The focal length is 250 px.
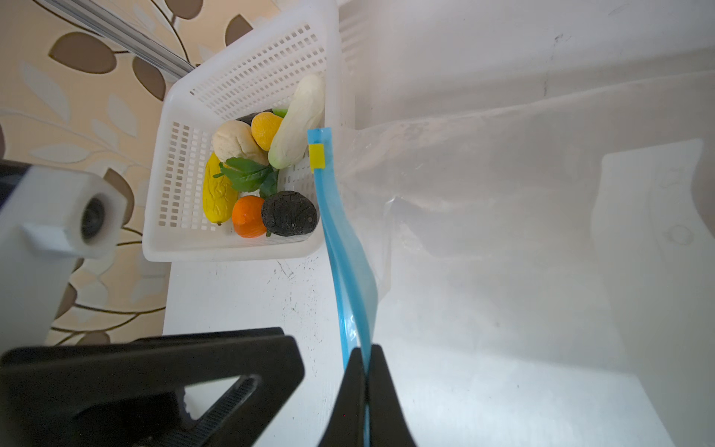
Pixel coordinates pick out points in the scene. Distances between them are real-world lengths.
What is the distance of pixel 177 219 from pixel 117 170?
249 millimetres

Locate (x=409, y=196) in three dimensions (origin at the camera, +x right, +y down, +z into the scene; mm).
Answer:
(50, -22, 292)

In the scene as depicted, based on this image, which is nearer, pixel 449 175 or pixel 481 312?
pixel 481 312

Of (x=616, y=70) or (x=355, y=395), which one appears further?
(x=616, y=70)

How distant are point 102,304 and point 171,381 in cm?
62.5

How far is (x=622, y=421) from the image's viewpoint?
0.606ft

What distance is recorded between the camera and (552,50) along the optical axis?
245mm

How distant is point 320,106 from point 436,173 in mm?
177

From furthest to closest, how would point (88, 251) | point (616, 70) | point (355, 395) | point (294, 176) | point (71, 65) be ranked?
point (71, 65)
point (294, 176)
point (616, 70)
point (88, 251)
point (355, 395)

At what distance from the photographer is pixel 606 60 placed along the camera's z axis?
0.224 metres

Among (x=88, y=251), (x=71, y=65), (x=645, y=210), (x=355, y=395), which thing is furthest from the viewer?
(x=71, y=65)

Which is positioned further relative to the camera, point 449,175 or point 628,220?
point 449,175

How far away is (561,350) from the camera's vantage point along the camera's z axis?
207 millimetres

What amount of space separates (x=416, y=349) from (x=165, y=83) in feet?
2.557

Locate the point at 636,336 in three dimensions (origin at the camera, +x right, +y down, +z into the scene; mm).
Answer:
(203, 84, 188)

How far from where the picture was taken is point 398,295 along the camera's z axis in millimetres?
281

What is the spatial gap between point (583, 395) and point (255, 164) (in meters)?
0.424

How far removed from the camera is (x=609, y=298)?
198mm

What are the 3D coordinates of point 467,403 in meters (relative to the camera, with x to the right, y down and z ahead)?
(0.093, 0.163, 0.234)

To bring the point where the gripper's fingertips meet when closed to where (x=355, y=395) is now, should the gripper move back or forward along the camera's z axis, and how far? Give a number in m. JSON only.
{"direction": "back", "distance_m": 0.025}

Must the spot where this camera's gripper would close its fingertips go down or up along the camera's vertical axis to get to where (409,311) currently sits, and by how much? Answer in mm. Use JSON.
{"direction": "down", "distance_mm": 46}

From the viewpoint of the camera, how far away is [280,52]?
0.306 meters

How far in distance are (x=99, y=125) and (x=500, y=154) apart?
28.55 inches

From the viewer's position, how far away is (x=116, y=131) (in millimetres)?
523

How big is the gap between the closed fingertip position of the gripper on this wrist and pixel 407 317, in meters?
0.191

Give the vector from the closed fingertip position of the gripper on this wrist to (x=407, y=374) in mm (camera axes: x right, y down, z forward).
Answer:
(44, 105, 169)

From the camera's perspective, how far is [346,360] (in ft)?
0.480
